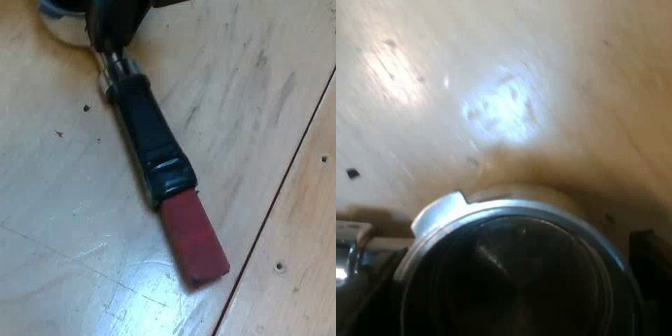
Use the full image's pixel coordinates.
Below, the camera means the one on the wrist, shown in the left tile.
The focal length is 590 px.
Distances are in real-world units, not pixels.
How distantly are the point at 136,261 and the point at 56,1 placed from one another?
154mm

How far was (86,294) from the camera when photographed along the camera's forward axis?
30.1cm

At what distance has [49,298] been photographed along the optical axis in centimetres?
29.8

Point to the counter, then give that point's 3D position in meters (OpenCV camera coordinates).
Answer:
(13, 249), at (-0.080, 0.042, 0.305)

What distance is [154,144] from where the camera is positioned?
0.31 meters

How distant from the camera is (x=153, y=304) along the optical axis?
30.3cm

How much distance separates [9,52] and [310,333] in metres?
0.23

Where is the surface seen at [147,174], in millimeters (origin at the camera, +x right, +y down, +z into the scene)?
(-11, 3, 304)

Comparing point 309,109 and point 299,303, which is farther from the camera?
point 309,109

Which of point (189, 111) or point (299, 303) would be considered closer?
point (299, 303)

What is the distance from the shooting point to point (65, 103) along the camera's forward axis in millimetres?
338

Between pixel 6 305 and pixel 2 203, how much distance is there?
0.177 ft

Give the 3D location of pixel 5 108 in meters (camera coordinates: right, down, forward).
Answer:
(-0.092, -0.034, 0.333)

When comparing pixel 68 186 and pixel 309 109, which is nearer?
pixel 68 186

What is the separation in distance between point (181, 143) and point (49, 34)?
0.10 metres

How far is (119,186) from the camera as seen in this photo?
1.061ft

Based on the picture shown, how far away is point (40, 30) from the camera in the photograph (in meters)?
0.35

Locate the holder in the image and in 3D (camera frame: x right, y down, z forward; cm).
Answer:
[120, 88], at (-2.6, -4.3, 32.0)

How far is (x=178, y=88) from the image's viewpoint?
1.145 feet

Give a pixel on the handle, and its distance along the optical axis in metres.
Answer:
(154, 147), 0.309 metres
